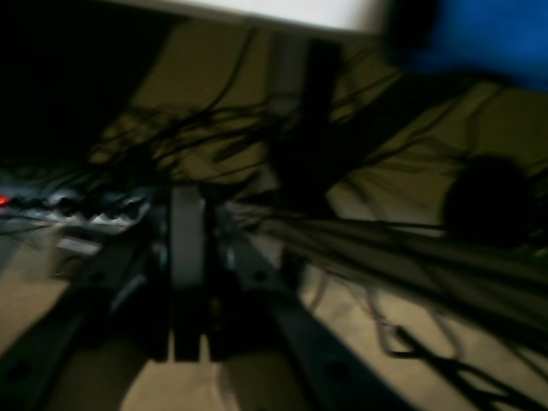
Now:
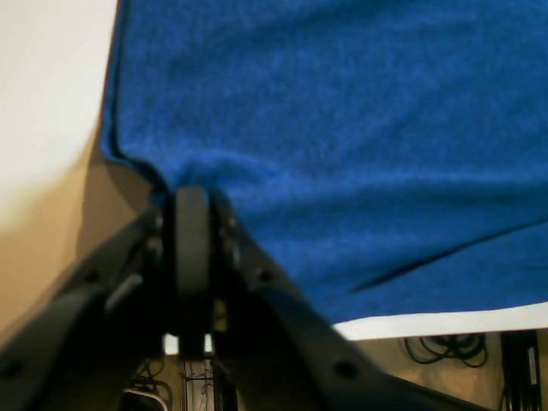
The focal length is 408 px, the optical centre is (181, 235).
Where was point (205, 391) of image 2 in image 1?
hidden
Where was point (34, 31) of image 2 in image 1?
out of view
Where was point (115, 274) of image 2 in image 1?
on the gripper
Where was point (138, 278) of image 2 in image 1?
on the gripper
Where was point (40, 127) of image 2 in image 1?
out of view
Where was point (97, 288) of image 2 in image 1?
on the gripper
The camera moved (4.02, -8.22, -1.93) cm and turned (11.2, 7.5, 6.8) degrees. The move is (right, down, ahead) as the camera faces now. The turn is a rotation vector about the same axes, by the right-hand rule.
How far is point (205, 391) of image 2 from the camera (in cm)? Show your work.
Match in image 1: hidden, so can't triangulate
Estimated depth ≈ 85.6 cm
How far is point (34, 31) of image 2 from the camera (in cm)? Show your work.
Match in image 1: out of view, so can't triangulate
Estimated depth ≈ 14.6 cm
